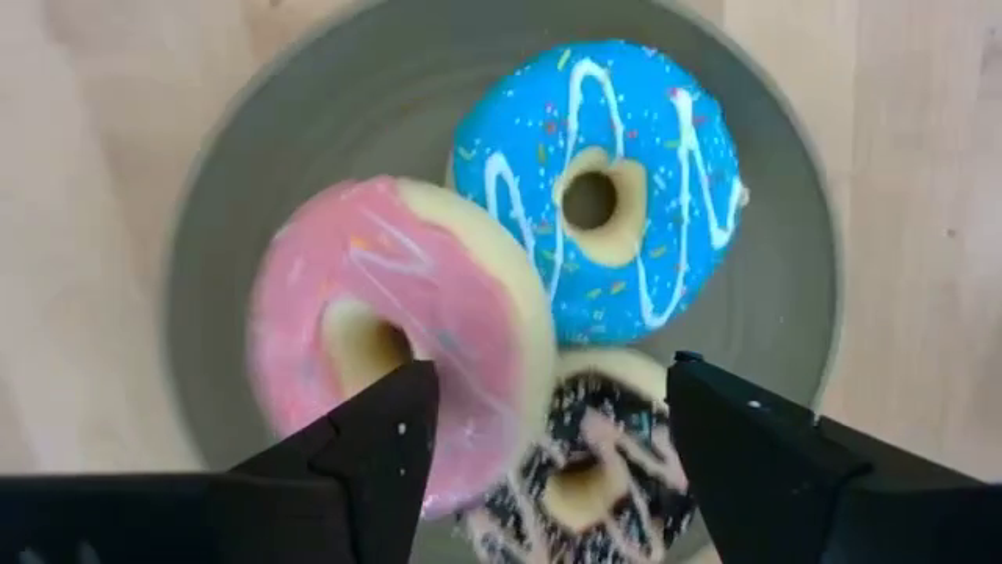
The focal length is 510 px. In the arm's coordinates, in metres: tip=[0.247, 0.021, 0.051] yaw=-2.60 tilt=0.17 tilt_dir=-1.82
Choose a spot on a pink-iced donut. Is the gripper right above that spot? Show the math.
Pink-iced donut: pixel (398, 281)
Going straight down, the gripper lands at: (546, 362)
Gap right in the picture ~ -0.032 m
Gap up in the picture ~ 0.018 m
Picture right, in the arm's axes = (cos(yaw), sin(yaw)) = (cos(-2.60), sin(-2.60)) = (-0.857, -0.516)
Picture up, in the arm's axes = (-sin(yaw), cos(yaw)) = (0.516, -0.857)
Move = gap right * picture right + gap up * picture up = -0.032 * (-0.857, -0.516) + 0.018 * (0.516, -0.857) = (0.037, 0.001) m
Goal = tip + move = (0.247, 0.021) + (0.037, 0.001) = (0.284, 0.022) m
Length of the move = sqrt(0.037**2 + 0.001**2) = 0.037 m
Lined up (within 0.02 m)? 0.037 >= 0.02, so no
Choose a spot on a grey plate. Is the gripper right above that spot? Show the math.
Grey plate: pixel (349, 112)
Going straight down, the gripper lands at: (546, 362)
Gap right in the picture ~ -0.048 m
Gap up in the picture ~ 0.058 m
Picture right, in the arm's axes = (cos(yaw), sin(yaw)) = (cos(-2.60), sin(-2.60)) = (-0.857, -0.516)
Picture up, in the arm's axes = (-sin(yaw), cos(yaw)) = (0.516, -0.857)
Move = gap right * picture right + gap up * picture up = -0.048 * (-0.857, -0.516) + 0.058 * (0.516, -0.857) = (0.071, -0.025) m
Goal = tip + move = (0.247, 0.021) + (0.071, -0.025) = (0.318, -0.004) m
Length of the move = sqrt(0.071**2 + (-0.025)**2) = 0.075 m
Lined up (within 0.02 m)? 0.075 >= 0.02, so no
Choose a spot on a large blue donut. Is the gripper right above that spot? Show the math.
Large blue donut: pixel (603, 94)
Going straight down, the gripper lands at: (546, 362)
Gap right in the picture ~ 0.020 m
Gap up in the picture ~ 0.061 m
Picture right, in the arm's axes = (cos(yaw), sin(yaw)) = (cos(-2.60), sin(-2.60)) = (-0.857, -0.516)
Picture up, in the arm's axes = (-sin(yaw), cos(yaw)) = (0.516, -0.857)
Move = gap right * picture right + gap up * picture up = 0.020 * (-0.857, -0.516) + 0.061 * (0.516, -0.857) = (0.014, -0.063) m
Goal = tip + move = (0.247, 0.021) + (0.014, -0.063) = (0.261, -0.042) m
Length of the move = sqrt(0.014**2 + (-0.063)**2) = 0.065 m
Lined up (within 0.02 m)? 0.065 >= 0.02, so no
